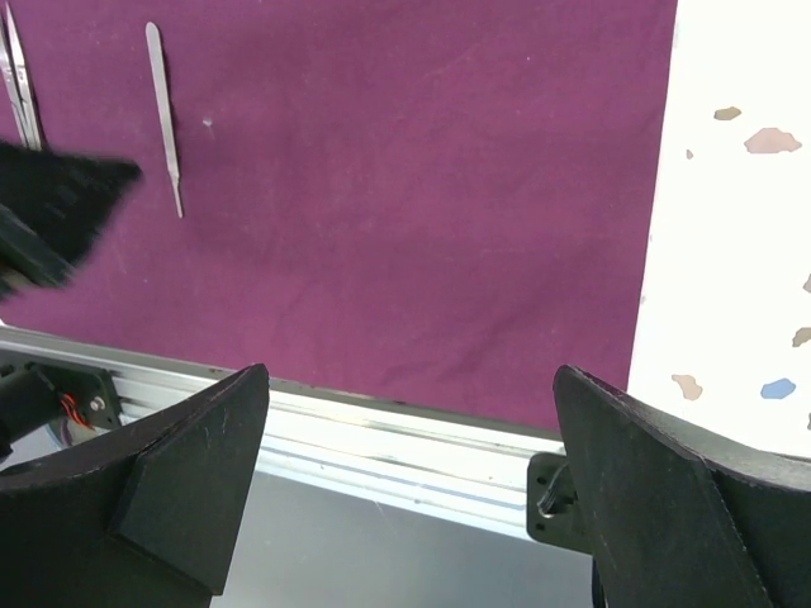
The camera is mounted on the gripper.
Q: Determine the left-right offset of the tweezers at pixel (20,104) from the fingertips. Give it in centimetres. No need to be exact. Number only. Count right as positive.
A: -30
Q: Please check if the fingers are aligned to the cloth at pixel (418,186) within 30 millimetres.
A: No
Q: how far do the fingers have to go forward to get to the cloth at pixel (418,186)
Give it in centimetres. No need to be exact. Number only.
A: 15
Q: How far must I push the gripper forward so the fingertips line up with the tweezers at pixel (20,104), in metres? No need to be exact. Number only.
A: 0.29
